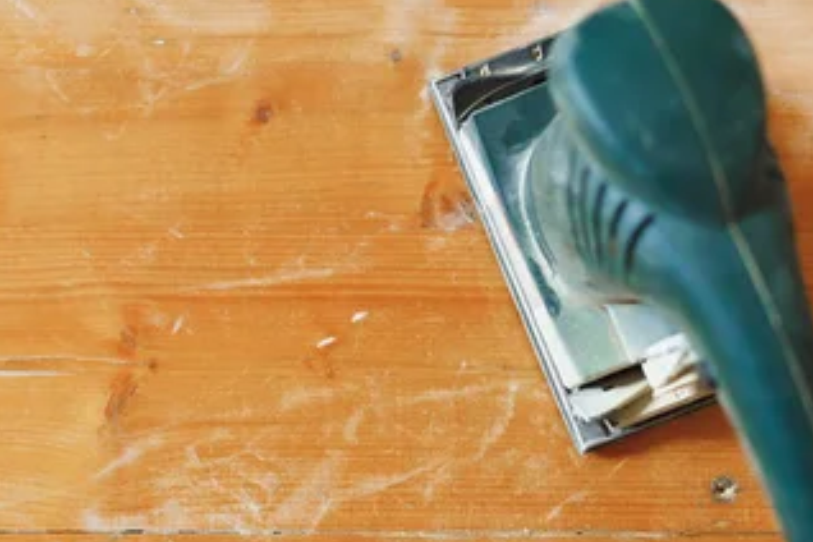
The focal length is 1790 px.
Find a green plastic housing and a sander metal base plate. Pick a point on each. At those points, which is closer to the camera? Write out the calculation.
Green plastic housing: at (706, 254), depth ≈ 67.2 cm
Sander metal base plate: at (584, 328), depth ≈ 82.2 cm
Compare the depths: 67.2 < 82.2
Closer to the camera: green plastic housing
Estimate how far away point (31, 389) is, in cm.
86.9
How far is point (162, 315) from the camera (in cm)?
87.2
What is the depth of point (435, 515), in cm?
85.7
